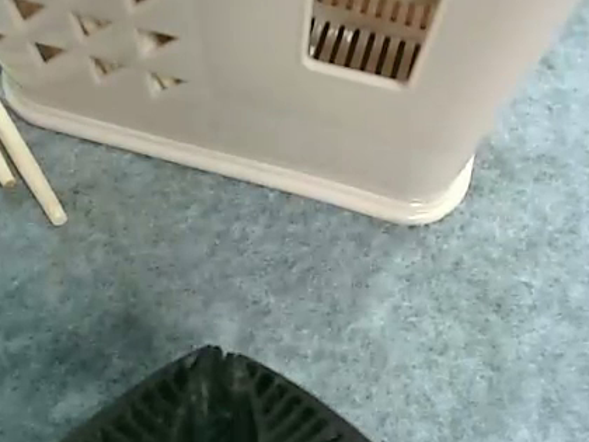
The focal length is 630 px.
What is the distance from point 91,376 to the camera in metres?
0.158

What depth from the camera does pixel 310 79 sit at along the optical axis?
13.9 centimetres

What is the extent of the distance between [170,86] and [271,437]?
0.307ft

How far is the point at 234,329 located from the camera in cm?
16.6

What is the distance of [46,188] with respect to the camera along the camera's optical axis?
17.7cm

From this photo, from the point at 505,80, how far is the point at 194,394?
0.280 feet

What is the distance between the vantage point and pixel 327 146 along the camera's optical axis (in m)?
0.163

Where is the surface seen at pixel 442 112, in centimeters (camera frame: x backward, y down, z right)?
(-13.8, -2.3, 3.2)

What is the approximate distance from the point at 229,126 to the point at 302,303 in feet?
0.168

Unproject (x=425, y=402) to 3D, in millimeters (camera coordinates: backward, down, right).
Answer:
(-162, 46, 33)

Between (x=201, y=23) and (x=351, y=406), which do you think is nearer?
(x=201, y=23)

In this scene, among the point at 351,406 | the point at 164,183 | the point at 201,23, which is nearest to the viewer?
the point at 201,23

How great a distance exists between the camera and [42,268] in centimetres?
17.0

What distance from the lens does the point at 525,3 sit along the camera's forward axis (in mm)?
109

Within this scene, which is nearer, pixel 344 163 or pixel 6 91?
pixel 344 163

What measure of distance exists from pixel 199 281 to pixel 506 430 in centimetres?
8.8

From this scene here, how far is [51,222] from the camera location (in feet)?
0.576

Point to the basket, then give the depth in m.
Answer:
[226,34], 0.134 m
